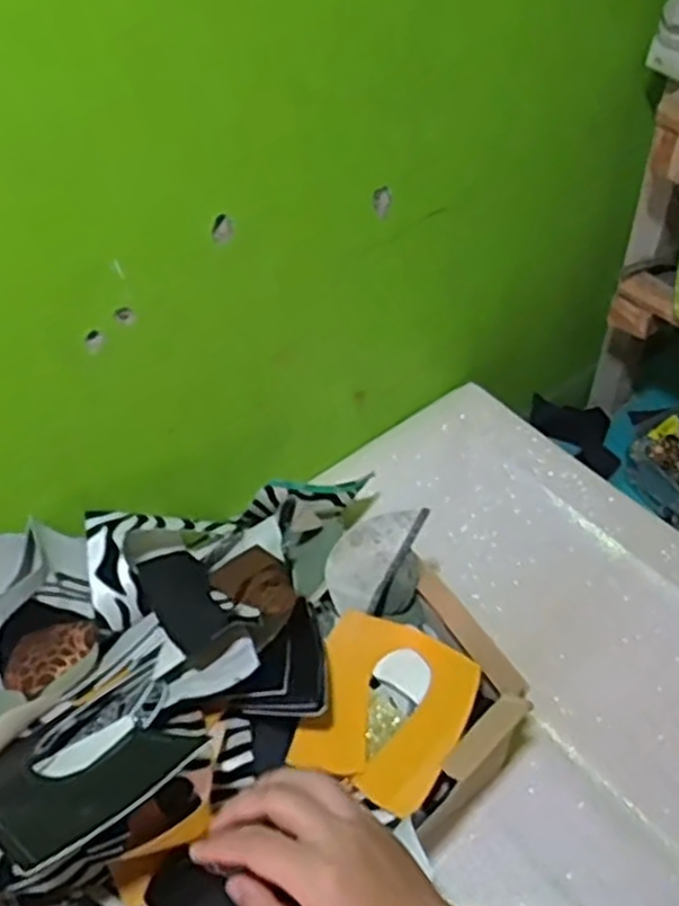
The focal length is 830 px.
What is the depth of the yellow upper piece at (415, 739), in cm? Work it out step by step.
Opposite edges: (432, 636), (356, 792)
Actual size: about 12.3 cm
Size in the image = sqrt((432 - 356)^2 + (792 - 636)^2) = 174 px
Distance = focal length * actual size / size in the image = 830 * 12.3 / 174 = 58.7 cm
